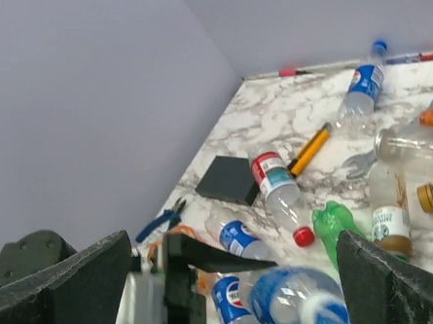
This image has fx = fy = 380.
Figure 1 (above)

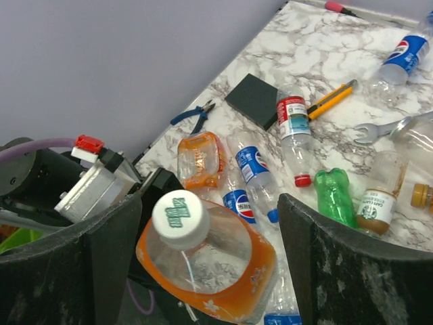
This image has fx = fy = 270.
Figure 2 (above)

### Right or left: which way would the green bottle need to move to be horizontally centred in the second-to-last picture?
left

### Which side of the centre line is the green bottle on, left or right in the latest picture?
right

